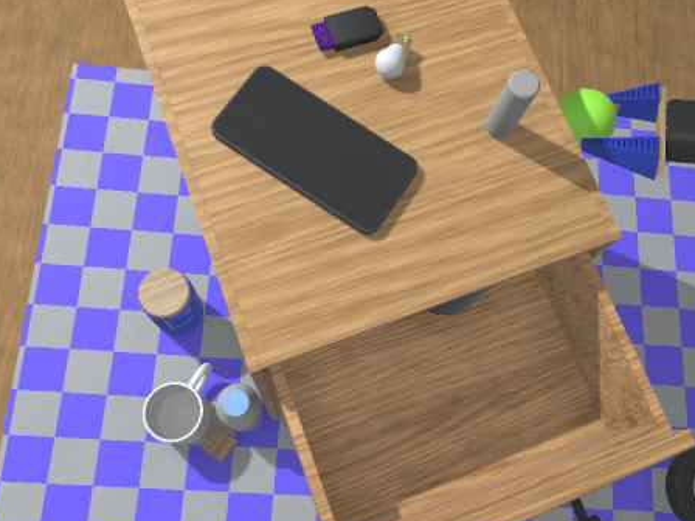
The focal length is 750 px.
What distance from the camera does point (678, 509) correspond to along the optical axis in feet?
3.20

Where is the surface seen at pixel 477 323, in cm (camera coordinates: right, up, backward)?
(11.2, -5.4, -64.0)

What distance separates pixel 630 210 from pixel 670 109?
0.44 metres

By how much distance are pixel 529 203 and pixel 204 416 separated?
542mm

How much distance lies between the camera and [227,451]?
3.115ft

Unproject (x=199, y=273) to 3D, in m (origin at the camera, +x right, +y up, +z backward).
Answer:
(-0.204, -0.018, -1.040)

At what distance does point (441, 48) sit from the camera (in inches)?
22.30

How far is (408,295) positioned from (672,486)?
66.8 cm

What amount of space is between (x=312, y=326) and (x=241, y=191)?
10.8 cm

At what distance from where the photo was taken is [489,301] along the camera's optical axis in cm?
64.6

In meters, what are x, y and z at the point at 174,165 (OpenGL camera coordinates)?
(-0.248, 0.137, -1.080)

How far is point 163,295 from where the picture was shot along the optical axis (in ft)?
2.96

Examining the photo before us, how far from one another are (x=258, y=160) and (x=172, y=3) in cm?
14.6

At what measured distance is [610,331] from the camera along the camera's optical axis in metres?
0.56

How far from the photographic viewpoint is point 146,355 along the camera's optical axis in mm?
1006

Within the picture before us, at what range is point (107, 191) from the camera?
3.486ft

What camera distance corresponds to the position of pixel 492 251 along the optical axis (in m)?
0.53
